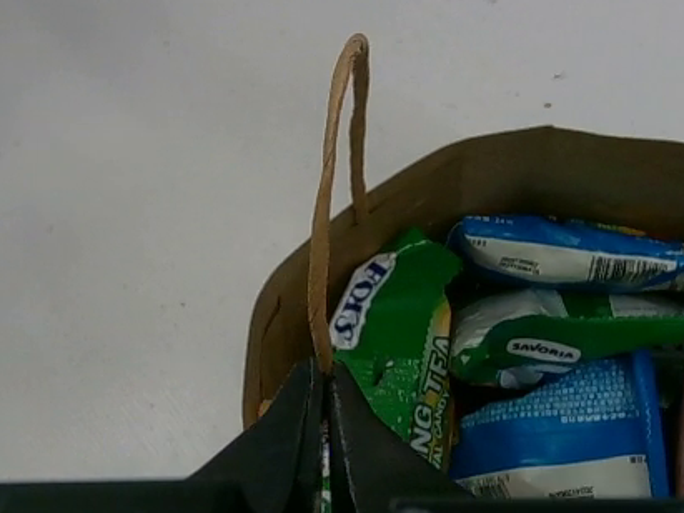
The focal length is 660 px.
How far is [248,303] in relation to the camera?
477 mm

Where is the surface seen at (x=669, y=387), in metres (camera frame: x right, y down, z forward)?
(0.109, 0.043, 0.216)

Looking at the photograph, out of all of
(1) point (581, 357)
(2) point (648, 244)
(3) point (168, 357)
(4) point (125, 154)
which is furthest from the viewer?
(4) point (125, 154)

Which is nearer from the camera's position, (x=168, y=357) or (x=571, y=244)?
(x=571, y=244)

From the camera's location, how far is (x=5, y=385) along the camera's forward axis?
1.571 ft

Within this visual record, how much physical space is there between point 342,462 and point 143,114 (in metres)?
0.515

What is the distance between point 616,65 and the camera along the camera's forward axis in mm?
507

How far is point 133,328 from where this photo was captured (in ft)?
1.581

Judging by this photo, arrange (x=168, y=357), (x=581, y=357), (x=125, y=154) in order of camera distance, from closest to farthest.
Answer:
(x=581, y=357) → (x=168, y=357) → (x=125, y=154)

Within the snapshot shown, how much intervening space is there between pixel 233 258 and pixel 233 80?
0.525 ft

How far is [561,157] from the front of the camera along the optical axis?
0.729ft

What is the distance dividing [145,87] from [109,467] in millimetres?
313

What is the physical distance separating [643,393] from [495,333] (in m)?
0.052

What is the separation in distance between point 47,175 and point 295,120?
213 mm

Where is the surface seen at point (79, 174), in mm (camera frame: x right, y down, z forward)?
(-217, -68, 538)

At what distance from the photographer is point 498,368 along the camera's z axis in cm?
22.9

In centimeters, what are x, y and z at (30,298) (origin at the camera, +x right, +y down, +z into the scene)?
(-24.2, 3.3, 50.2)

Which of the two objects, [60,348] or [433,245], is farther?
[60,348]

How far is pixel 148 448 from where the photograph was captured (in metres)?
0.448

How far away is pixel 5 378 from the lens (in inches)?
18.92

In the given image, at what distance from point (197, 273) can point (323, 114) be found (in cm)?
16.2

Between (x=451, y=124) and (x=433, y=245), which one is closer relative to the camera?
(x=433, y=245)

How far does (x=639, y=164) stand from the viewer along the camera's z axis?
0.217m
